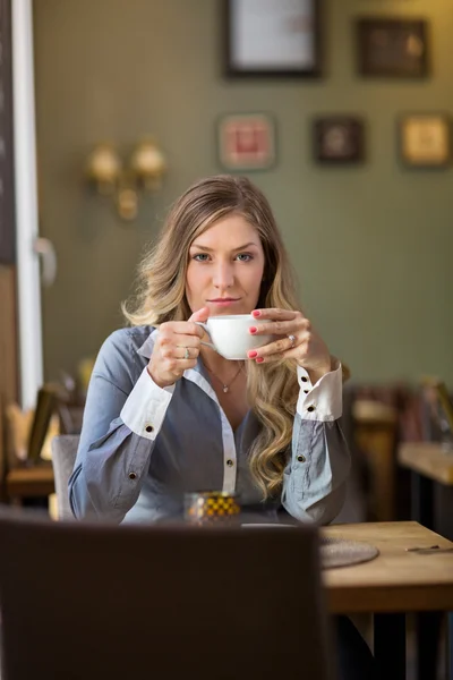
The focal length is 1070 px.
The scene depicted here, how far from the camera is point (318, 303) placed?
7.18 m

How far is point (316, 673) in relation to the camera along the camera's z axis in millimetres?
1020

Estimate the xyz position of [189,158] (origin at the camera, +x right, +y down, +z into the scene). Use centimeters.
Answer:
(-24, -120, 705)

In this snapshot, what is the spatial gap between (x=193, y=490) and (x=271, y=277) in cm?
50

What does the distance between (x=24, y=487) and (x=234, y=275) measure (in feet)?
3.97

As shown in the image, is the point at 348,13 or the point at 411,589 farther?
the point at 348,13

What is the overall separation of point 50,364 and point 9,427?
355 cm

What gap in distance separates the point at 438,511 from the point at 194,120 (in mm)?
4218

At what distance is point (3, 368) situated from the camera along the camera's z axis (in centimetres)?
383

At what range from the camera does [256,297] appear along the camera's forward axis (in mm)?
2125

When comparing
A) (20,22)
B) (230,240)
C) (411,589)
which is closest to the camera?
(411,589)

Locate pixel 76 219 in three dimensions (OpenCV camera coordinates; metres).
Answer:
(-0.97, -0.78, 6.94)

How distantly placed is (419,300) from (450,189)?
0.78m

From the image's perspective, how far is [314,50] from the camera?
7090 mm

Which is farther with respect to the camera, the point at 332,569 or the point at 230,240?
the point at 230,240

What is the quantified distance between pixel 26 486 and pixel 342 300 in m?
4.45

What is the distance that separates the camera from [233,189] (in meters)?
2.18

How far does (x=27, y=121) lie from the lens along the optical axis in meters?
5.25

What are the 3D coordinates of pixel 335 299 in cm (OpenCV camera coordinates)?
(73, -27, 718)

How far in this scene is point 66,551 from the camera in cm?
101

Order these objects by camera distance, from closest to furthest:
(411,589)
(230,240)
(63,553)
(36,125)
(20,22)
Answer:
(63,553) < (411,589) < (230,240) < (20,22) < (36,125)

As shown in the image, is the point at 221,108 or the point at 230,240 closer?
the point at 230,240

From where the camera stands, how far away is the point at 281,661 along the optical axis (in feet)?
3.32
